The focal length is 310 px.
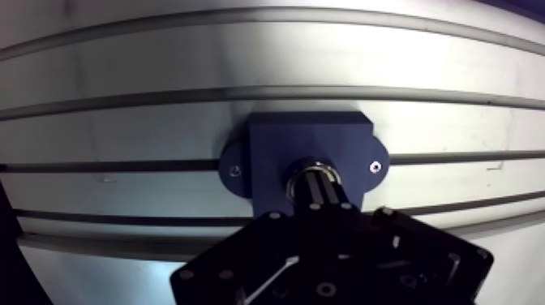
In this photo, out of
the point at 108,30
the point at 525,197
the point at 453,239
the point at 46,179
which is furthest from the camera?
the point at 525,197

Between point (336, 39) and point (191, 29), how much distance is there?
8.9cm

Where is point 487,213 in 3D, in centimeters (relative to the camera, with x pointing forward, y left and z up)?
(24.4, -22.5, -5.7)

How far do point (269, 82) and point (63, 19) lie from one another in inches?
5.91

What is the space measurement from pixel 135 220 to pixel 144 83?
0.12 m

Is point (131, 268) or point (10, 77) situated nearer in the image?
point (10, 77)

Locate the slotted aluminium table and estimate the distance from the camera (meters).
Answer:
[242,64], 0.186 meters

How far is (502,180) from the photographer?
8.92 inches

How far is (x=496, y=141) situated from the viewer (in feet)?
0.69

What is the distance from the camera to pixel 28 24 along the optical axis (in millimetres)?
165

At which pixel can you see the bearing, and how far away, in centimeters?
(311, 165), 18.5 centimeters

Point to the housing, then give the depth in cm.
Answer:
[308,138], 18.4 cm

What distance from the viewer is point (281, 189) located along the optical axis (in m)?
0.20

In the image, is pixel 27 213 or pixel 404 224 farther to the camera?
pixel 27 213

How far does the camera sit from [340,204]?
0.14 meters

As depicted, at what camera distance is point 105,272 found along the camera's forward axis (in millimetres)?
248

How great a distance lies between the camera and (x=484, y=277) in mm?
92

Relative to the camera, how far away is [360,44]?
0.18 meters

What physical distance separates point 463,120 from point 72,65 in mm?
290

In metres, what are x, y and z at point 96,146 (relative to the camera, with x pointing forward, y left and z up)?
(0.208, 0.122, 0.007)
